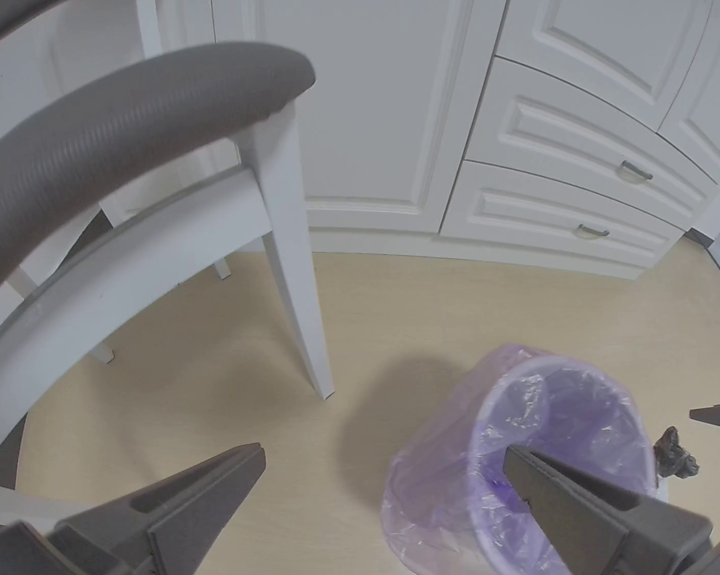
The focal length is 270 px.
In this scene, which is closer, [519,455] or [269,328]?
[519,455]

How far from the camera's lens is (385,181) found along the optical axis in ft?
1.590

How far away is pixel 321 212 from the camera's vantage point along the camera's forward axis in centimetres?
54.1

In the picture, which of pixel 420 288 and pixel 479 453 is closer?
pixel 479 453

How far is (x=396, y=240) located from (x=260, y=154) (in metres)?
0.508

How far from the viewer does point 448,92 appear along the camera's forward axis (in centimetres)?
35.0

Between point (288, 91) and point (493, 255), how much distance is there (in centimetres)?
65.0

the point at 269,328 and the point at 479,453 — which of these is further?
the point at 269,328

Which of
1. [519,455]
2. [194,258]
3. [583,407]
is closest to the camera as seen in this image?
[519,455]

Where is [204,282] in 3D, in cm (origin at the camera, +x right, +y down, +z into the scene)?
(-36.6, -1.9, 58.1)

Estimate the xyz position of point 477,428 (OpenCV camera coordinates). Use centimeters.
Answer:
(9.2, 11.1, 17.9)

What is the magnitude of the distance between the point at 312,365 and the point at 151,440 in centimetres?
36.1

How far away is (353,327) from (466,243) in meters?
0.337

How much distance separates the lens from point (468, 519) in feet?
0.447

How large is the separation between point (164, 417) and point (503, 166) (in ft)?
2.525

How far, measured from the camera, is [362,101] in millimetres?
372

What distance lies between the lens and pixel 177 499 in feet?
0.152

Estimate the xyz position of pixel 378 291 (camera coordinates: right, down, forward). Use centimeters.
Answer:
(3.9, 0.8, 57.7)

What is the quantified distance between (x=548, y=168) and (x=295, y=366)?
0.612 m

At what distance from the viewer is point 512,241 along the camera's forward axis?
57.4 centimetres

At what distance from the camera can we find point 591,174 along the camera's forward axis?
0.409 metres

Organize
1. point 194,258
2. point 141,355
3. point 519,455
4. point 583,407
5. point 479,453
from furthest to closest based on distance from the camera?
point 141,355 > point 583,407 > point 479,453 > point 194,258 > point 519,455

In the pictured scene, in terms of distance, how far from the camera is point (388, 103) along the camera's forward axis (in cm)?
37.3
